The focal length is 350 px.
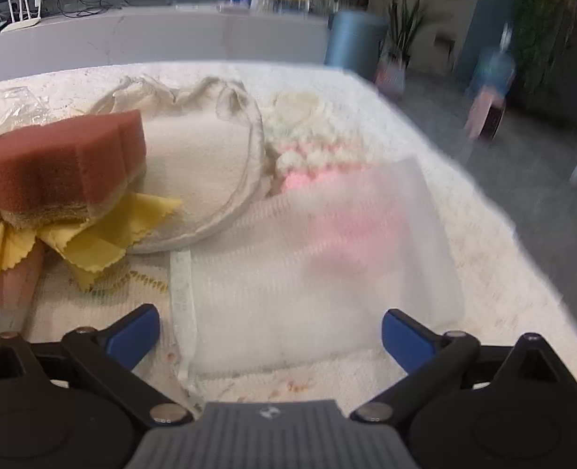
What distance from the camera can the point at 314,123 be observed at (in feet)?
1.023

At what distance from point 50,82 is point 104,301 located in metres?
0.343

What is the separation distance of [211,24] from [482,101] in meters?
1.235

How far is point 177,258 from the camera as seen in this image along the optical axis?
0.168 meters

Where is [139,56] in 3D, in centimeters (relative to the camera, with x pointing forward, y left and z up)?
(125.7, 63.0, 76.1)

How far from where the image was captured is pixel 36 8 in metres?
1.042

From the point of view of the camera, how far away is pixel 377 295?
17.3 cm

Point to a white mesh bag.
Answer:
(316, 267)

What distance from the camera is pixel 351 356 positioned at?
0.492ft

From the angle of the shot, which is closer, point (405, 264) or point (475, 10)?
point (405, 264)

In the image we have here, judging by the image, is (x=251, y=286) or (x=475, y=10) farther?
(x=475, y=10)

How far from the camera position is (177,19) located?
1189mm

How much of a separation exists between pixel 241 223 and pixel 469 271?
145mm

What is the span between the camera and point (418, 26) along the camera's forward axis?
1.429m

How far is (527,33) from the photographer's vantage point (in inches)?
60.84

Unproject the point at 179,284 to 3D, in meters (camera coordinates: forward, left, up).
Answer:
(0.160, 0.052, -0.024)

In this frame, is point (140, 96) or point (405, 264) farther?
point (140, 96)

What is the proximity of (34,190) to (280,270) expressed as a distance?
0.122 metres
